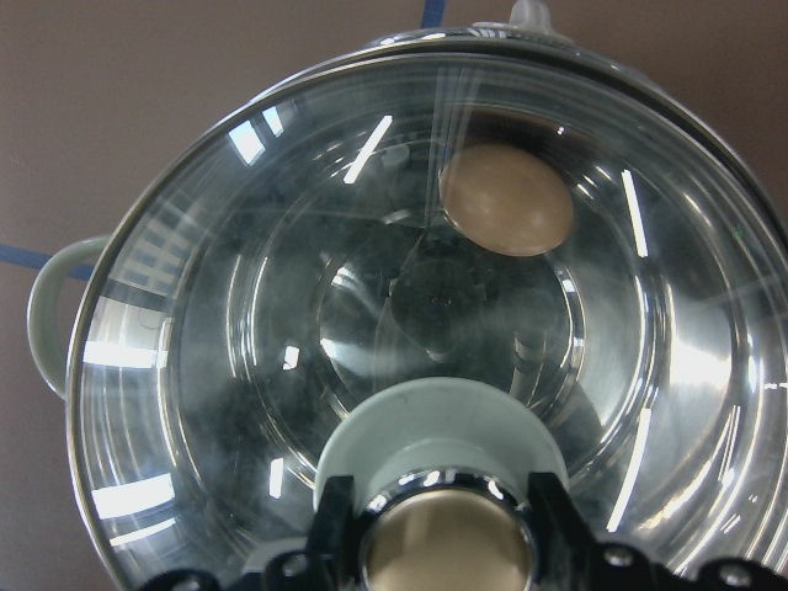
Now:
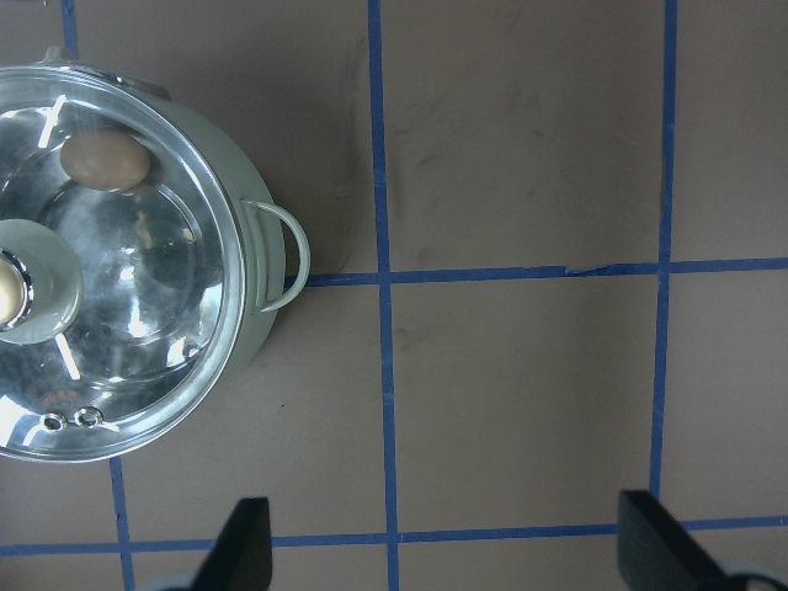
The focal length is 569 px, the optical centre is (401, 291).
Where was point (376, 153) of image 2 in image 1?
out of view
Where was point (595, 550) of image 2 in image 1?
out of view
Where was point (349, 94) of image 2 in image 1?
out of view
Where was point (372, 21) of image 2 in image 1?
out of view
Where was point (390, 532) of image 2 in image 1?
out of view
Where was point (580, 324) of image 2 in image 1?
out of view
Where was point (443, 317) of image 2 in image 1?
out of view
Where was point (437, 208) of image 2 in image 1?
out of view
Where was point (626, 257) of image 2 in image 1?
out of view
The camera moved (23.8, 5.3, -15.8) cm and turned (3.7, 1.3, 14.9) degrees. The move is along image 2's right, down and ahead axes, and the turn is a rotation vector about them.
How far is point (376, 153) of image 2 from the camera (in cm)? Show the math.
In image 1: out of view, so can't triangulate
Depth by eye ≈ 46.6 cm
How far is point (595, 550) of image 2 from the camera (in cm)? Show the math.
In image 1: out of view, so can't triangulate
Depth by eye ≈ 52.3 cm
